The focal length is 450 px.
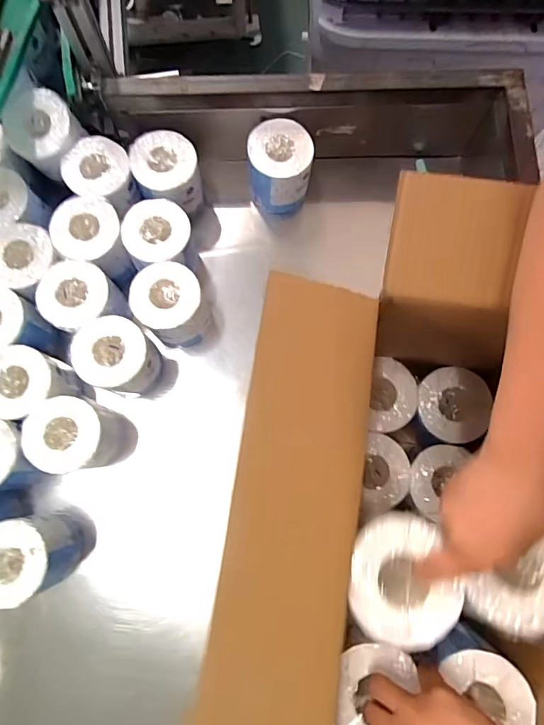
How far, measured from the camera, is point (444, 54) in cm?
97.5

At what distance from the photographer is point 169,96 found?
637 millimetres

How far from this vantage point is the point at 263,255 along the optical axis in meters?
0.75

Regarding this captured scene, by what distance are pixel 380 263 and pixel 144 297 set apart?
40.1cm

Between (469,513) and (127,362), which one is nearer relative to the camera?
(469,513)

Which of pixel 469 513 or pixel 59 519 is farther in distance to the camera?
pixel 59 519

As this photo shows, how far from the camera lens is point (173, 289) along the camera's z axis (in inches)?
24.36

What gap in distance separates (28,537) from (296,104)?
695 millimetres

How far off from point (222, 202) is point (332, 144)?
0.745 feet

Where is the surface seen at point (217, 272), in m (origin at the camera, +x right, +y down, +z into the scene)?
(-0.091, -0.149, 0.737)

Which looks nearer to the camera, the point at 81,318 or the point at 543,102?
the point at 81,318

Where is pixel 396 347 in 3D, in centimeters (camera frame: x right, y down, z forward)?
(15.9, -1.9, 57.0)

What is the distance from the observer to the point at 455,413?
22.34 inches

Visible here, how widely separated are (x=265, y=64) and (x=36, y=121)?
162.4cm

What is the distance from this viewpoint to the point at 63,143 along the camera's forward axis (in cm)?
65.0

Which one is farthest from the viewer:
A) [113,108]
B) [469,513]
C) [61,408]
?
[113,108]

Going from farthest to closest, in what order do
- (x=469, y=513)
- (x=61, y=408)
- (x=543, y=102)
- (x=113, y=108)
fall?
(x=543, y=102) > (x=113, y=108) > (x=61, y=408) > (x=469, y=513)

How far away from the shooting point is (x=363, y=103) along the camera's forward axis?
2.159 ft

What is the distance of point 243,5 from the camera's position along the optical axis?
173.1 centimetres

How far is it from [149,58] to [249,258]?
157.4cm

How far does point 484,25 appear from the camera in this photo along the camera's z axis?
36.39 inches

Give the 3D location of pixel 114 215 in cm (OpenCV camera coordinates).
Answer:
(-22.8, -21.2, 64.3)

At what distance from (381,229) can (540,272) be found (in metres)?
0.57
